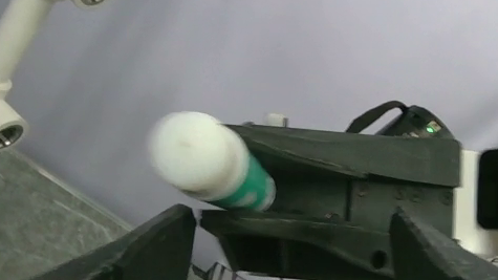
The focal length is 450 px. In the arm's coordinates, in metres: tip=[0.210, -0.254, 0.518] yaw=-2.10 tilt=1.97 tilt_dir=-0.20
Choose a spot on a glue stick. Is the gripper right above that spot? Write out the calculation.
Glue stick: pixel (204, 163)
Going straight down, the gripper lands at: (284, 222)
Error right in the image: about -0.034 m
Error up in the image: about -0.041 m, after correcting for the viewing angle (in raw pixels, the point is above the landing spot)
Image right, in the arm's axes = (cos(yaw), sin(yaw)) = (cos(-2.10), sin(-2.10)) = (-0.505, -0.863)
Image up, in the arm's axes = (-sin(yaw), cos(yaw)) = (0.863, -0.505)
Move = error right * image right + error up * image up = -0.034 * (-0.505, -0.863) + (-0.041) * (0.863, -0.505) = (-0.018, 0.050) m
New position = tip + move = (0.210, -0.254) + (-0.018, 0.050) = (0.192, -0.204) m
Length of the move = sqrt((-0.018)^2 + 0.050^2) = 0.053 m
Lined up (within 0.02 m)? 0.053 >= 0.02, so no
